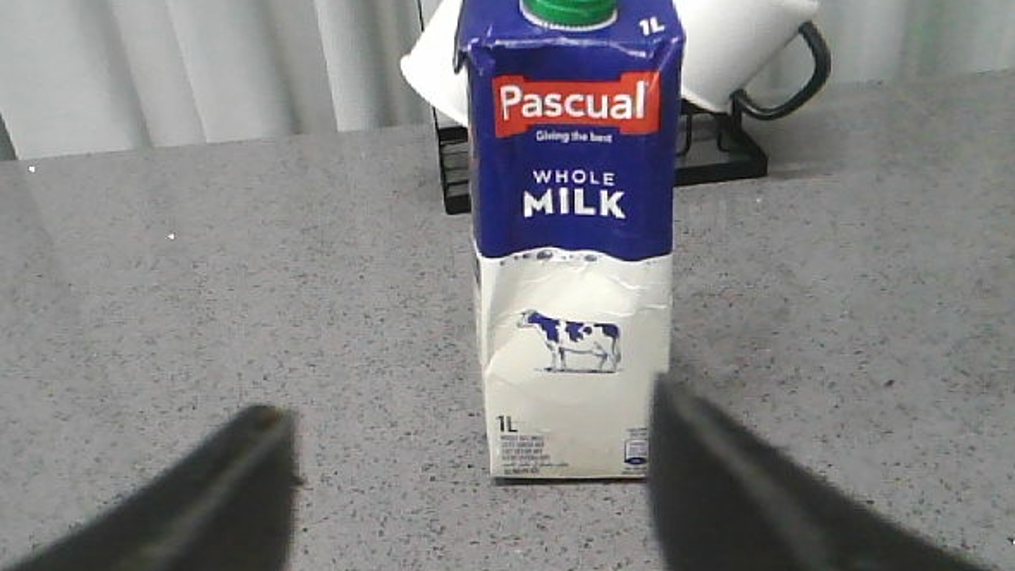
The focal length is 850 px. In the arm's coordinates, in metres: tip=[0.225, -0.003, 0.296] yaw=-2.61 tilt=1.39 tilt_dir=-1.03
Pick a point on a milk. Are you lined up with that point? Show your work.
Milk: at (573, 98)
Spot straight below the gripper: below the image
Gap right in the image: about 0.035 m
Gap up in the image: about 0.180 m
Image right, in the arm's axes = (cos(yaw), sin(yaw)) = (cos(-2.61), sin(-2.61)) = (-0.862, -0.507)
Image up, in the arm's axes = (-sin(yaw), cos(yaw)) = (0.507, -0.862)
Move = gap right * image right + gap up * image up = 0.035 * (-0.862, -0.507) + 0.180 * (0.507, -0.862) = (0.061, -0.173) m
New position = tip + move = (0.225, -0.003) + (0.061, -0.173) = (0.286, -0.176) m
Length of the move = sqrt(0.061^2 + (-0.173)^2) = 0.183 m
Lined up (within 0.02 m)? 0.183 >= 0.02, so no
